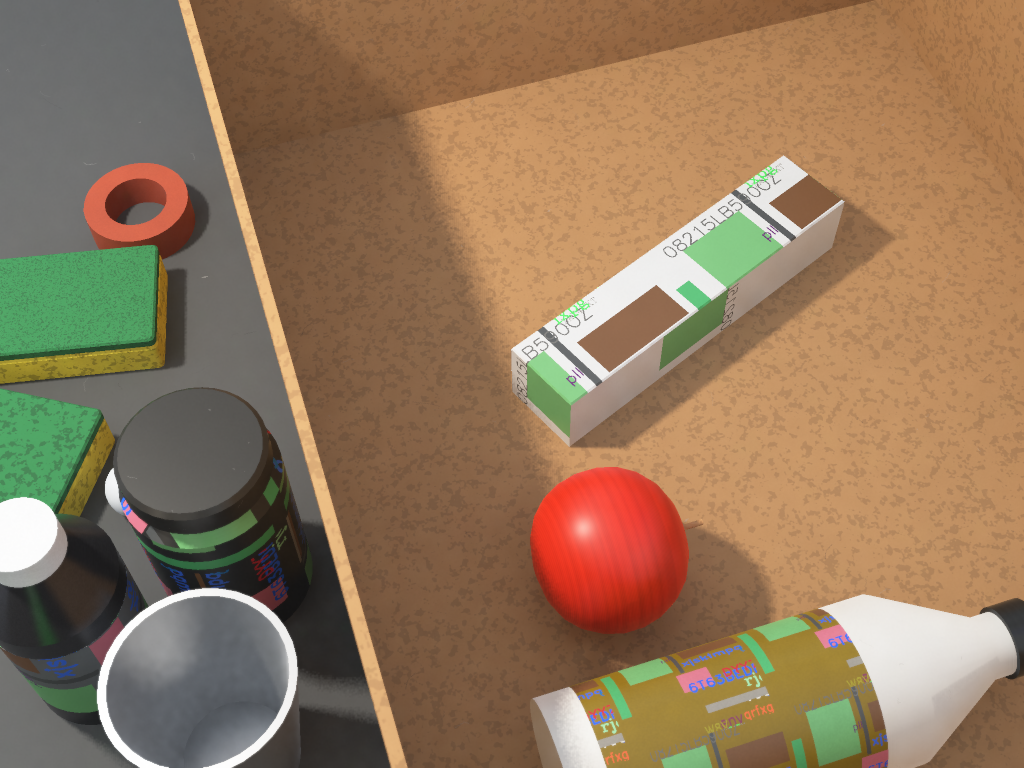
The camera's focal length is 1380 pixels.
Looking at this photo, what's the depth of the bottle at (792, 693) in cm?
Answer: 51.3 centimeters
Looking at this photo, what's the depth of the jar at (213, 499) in cm?
Answer: 51.4 centimeters
Looking at this photo, what's the depth of the box at (674, 299) in cm?
Answer: 65.3 centimeters
Looking at this photo, what's the depth of the spot at (873, 188) in cm?
Answer: 73.9 centimeters
Looking at this photo, what's the depth of the spot at (763, 89) in cm?
Answer: 78.1 centimeters
Looking at this photo, what's the depth of the spot at (115, 172) in cm?
Answer: 73.1 centimeters
